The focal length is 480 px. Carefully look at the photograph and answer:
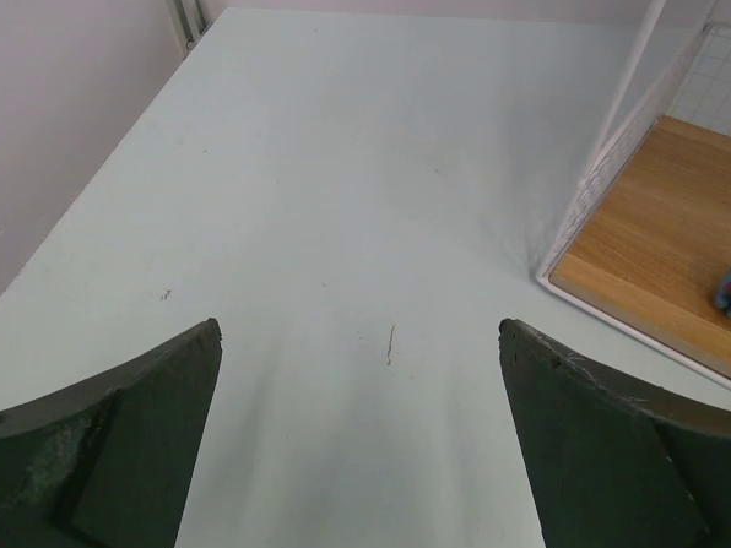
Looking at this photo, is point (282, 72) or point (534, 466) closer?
point (534, 466)

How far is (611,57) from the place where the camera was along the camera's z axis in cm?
43.3

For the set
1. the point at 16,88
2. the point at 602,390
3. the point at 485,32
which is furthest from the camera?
the point at 485,32

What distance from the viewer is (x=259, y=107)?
408 mm

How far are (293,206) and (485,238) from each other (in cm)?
13.1

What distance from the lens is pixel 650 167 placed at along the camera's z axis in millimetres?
322

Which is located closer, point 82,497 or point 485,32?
point 82,497

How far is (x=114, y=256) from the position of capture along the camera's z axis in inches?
12.20

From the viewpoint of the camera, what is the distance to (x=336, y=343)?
0.866ft

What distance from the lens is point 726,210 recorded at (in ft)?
0.968

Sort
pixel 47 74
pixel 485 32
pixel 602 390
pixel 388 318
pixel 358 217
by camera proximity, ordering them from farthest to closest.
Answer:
1. pixel 485 32
2. pixel 47 74
3. pixel 358 217
4. pixel 388 318
5. pixel 602 390

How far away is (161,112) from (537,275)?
13.23 inches

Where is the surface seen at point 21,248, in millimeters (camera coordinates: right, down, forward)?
(-263, -20, 361)

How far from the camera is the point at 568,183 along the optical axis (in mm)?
335

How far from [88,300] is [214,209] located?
9.9 cm

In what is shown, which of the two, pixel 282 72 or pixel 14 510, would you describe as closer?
pixel 14 510

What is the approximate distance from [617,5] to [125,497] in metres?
0.550

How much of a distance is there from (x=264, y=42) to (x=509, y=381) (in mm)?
452

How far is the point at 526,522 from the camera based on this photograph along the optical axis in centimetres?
20.6

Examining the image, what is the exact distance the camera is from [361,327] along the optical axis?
0.270 metres

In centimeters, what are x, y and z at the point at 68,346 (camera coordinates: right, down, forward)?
(-17.0, 4.1, 27.0)

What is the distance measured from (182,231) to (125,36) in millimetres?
253

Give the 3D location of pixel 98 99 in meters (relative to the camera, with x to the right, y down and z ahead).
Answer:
(-0.238, -0.155, 0.423)
